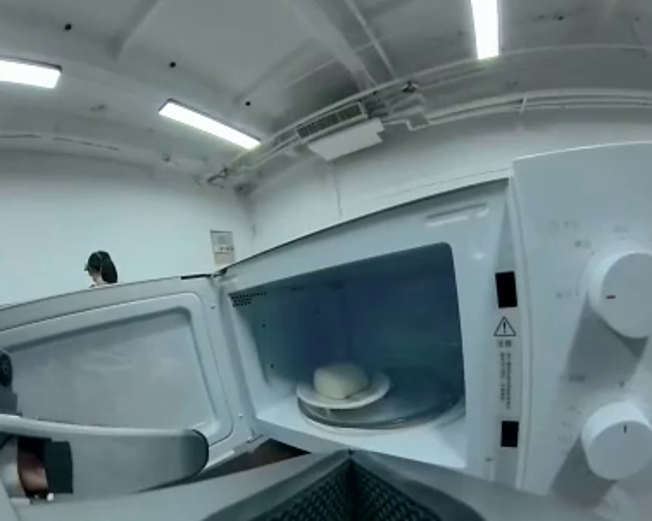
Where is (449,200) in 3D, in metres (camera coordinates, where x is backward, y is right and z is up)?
(-0.168, 0.081, 0.043)

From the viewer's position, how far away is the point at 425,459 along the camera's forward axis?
170 millimetres

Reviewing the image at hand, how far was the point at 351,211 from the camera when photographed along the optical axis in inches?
164.26

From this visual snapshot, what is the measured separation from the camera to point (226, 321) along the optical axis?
0.338 meters

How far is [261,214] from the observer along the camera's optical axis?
4.973 m

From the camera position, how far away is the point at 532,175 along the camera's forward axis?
0.110 m

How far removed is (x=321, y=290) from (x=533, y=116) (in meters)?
3.889

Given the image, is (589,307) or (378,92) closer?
(589,307)

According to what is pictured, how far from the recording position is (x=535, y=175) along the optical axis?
0.108 metres

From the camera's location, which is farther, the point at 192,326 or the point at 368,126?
the point at 368,126

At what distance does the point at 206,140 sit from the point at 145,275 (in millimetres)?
2051

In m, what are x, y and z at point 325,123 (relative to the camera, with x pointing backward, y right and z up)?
(-3.436, -0.038, 1.815)

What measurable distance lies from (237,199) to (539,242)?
5.152 meters

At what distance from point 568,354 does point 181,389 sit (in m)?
0.380

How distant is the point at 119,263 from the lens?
3.076 meters

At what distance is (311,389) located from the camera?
0.349 m

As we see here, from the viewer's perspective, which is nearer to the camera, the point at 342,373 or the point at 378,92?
the point at 342,373

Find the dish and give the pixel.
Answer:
[361,402]
